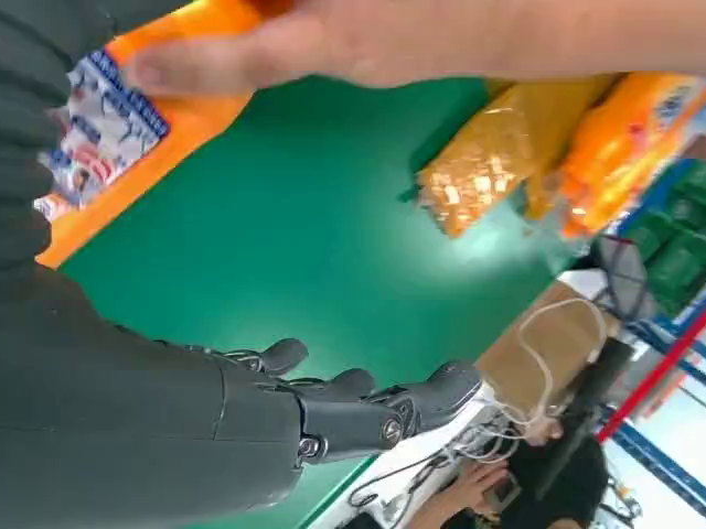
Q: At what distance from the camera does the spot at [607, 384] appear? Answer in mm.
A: The depth is 736 millimeters.
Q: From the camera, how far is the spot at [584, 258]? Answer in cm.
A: That's 80.2 centimeters.
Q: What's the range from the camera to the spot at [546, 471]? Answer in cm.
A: 77.5 centimeters, roughly.
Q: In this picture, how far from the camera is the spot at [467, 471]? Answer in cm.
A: I'd say 108.2 centimeters.
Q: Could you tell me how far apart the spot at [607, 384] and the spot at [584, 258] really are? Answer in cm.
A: About 21.1 centimeters.
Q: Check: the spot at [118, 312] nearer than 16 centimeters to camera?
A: No.
